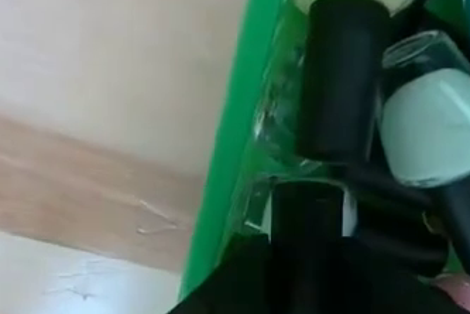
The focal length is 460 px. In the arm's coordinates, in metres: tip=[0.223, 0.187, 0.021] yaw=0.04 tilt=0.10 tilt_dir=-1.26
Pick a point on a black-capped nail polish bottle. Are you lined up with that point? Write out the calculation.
Black-capped nail polish bottle: at (305, 252)
Spot straight below the gripper: (305, 253)
Gap right in the picture: about -0.003 m
Gap up in the picture: about 0.010 m
Picture right, in the arm's axes = (cos(yaw), sin(yaw)) = (cos(0.04), sin(0.04)) = (0.999, 0.040)
Picture up, in the arm's axes = (-sin(yaw), cos(yaw)) = (-0.040, 0.999)
Move = gap right * picture right + gap up * picture up = -0.003 * (0.999, 0.040) + 0.010 * (-0.040, 0.999) = (-0.003, 0.010) m
New position = tip + move = (0.223, 0.187) + (-0.003, 0.010) = (0.220, 0.197) m
Length of the move = sqrt((-0.003)^2 + 0.010^2) = 0.010 m
Lined up (within 0.02 m)? 0.010 < 0.02, so yes
